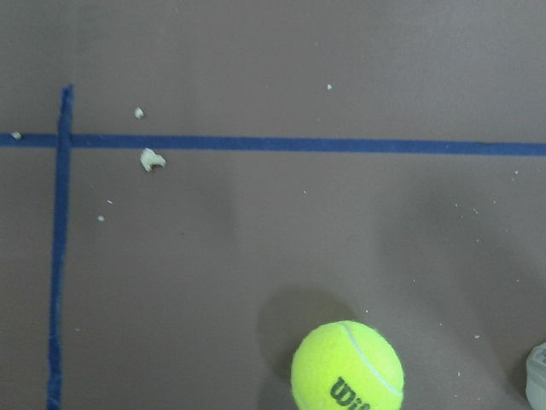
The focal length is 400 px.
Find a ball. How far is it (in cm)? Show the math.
Position in the image: (345, 367)
Edge pixels: (292, 365), (401, 365)
Apparent size = 401 - 292 = 109 px
Physical size ≈ 6.6 cm
Depth = focal length · physical size / apparent size = 400 · 6.6 / 109 = 24.2 cm
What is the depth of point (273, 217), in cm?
28.2
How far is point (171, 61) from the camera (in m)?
0.280
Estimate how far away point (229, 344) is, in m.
0.278
